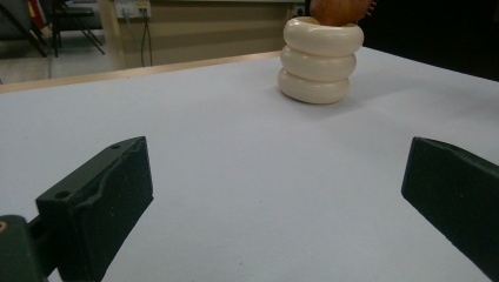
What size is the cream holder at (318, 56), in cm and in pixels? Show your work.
True size ≈ 9.3 cm
Edge pixels: (312, 102), (325, 26)
Apparent size = √((325 - 312)² + (102 - 26)²) = 77 px
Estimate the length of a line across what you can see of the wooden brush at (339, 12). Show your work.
True size ≈ 7.4 cm
Edge pixels: (311, 12), (368, 12)
Apparent size = 368 - 311 = 57 px
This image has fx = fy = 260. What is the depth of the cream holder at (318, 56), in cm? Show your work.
Depth = focal length × true size / apparent size = 260 × 9.3 / 77 = 31.4 cm
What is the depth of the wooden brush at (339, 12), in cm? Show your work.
Depth = focal length × true size / apparent size = 260 × 7.4 / 57 = 33.8 cm
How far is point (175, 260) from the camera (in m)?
0.16
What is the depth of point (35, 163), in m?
0.22
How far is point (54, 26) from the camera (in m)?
2.73
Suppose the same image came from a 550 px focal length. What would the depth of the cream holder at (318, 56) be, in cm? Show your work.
Depth = focal length × true size / apparent size = 550 × 9.3 / 77 = 66.4 cm
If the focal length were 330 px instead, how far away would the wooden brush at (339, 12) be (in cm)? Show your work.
Depth = focal length × true size / apparent size = 330 × 7.4 / 57 = 42.8 cm
